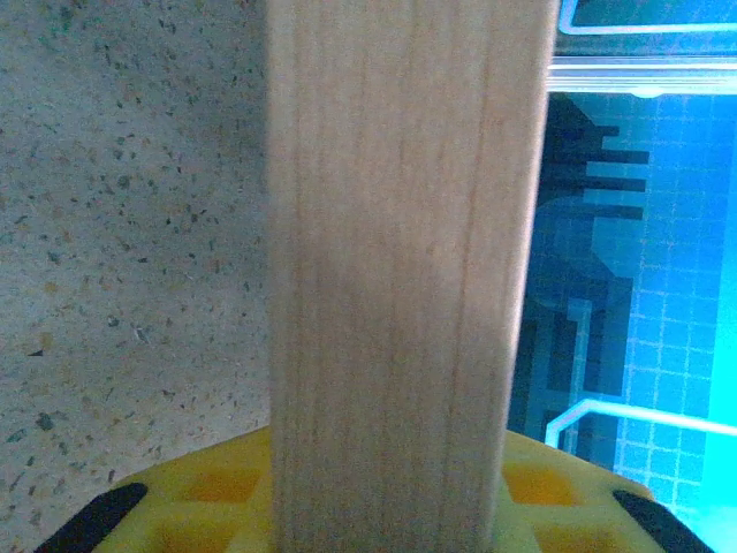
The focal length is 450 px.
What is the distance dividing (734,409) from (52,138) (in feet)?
2.591

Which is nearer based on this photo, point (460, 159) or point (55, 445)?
point (460, 159)

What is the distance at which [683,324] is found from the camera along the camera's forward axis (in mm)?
633

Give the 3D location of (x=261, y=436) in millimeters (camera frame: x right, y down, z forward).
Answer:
(-19, 28, 79)

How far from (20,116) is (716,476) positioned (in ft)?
2.635

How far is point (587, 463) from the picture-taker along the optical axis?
0.069 m

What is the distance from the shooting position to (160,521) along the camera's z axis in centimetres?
5.6

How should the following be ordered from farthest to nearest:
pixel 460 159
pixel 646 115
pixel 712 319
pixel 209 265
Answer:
pixel 646 115, pixel 712 319, pixel 209 265, pixel 460 159

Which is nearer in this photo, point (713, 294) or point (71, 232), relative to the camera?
point (71, 232)

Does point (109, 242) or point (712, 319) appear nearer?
point (109, 242)

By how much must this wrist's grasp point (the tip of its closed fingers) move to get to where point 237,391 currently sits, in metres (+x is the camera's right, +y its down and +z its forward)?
(-0.053, 0.011, 0.083)

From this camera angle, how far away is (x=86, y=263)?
10.3 centimetres

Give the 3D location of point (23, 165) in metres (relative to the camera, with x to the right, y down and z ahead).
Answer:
(-0.067, -0.022, 0.087)

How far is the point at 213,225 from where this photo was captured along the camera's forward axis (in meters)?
0.148

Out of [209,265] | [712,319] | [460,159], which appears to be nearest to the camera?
[460,159]

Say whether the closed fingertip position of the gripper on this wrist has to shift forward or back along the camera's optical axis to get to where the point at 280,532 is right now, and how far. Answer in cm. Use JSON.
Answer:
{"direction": "back", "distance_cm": 3.9}

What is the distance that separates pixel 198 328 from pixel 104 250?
0.153 feet

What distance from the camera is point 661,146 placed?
0.664m

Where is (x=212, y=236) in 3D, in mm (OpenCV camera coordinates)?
(-52, -13, 149)

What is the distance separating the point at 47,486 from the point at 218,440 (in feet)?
0.228

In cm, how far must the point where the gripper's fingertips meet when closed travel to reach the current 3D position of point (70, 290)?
7.5

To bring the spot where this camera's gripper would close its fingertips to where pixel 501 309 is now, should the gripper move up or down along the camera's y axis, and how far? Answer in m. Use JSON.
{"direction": "up", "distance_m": 0.031}

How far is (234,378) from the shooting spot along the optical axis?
172 mm

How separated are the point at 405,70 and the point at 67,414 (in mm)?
108

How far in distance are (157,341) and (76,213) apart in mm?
45

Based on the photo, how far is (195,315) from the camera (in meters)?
0.145

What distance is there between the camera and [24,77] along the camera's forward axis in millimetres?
85
